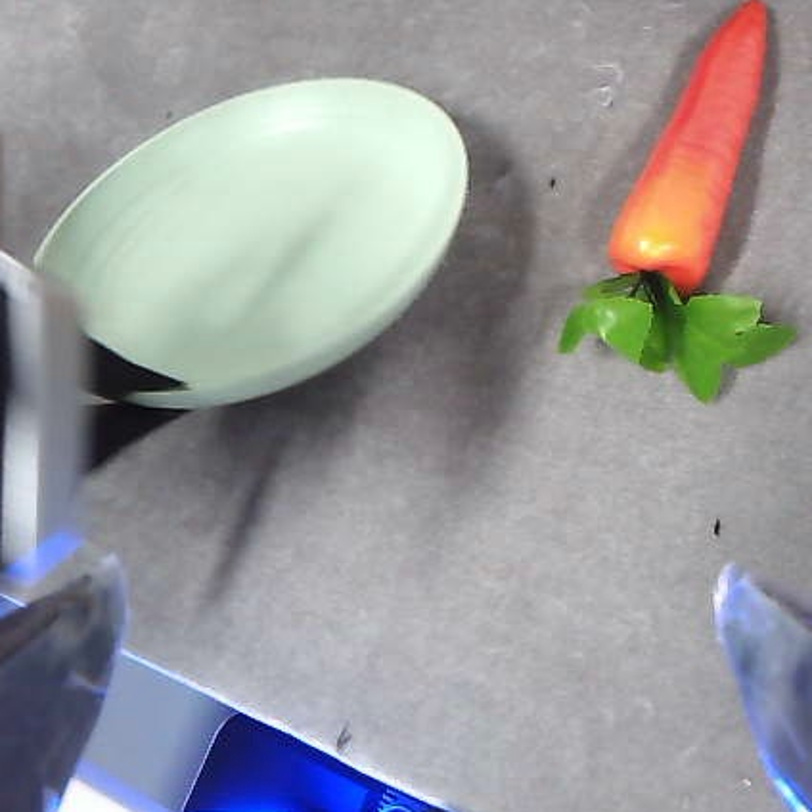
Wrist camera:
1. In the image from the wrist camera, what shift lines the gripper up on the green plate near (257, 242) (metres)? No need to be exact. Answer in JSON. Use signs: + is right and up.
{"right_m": -0.08, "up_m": 0.01}
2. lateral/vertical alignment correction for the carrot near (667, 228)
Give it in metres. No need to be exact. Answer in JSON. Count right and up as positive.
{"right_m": 0.09, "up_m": 0.02}
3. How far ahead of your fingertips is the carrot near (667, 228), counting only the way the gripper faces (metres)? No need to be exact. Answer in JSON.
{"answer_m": 0.21}
